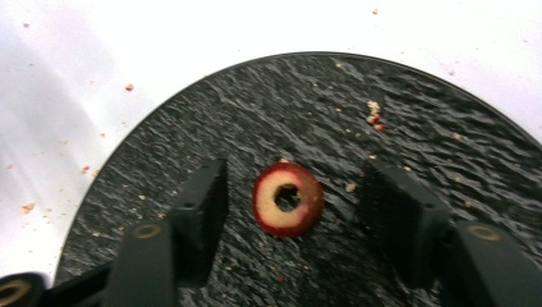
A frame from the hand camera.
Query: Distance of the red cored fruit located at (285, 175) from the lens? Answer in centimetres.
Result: Approximately 10.7 centimetres
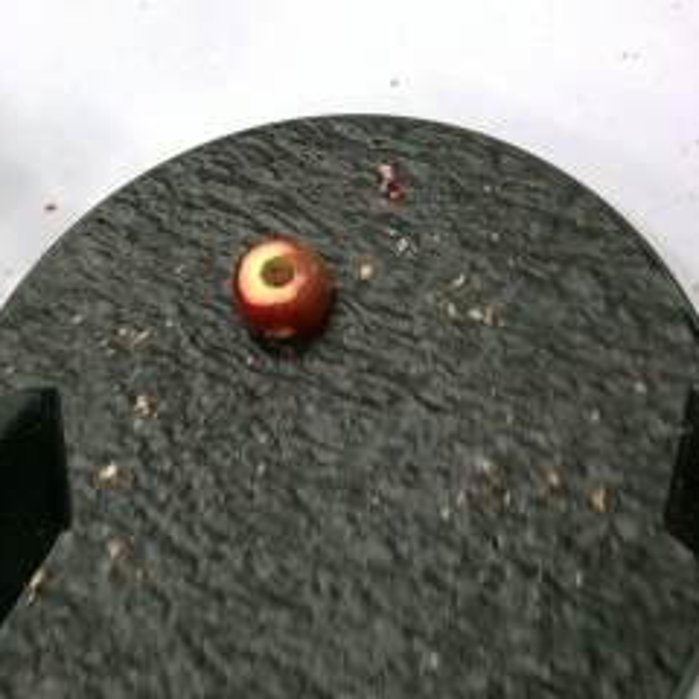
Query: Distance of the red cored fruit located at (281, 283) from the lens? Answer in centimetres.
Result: Approximately 18.4 centimetres
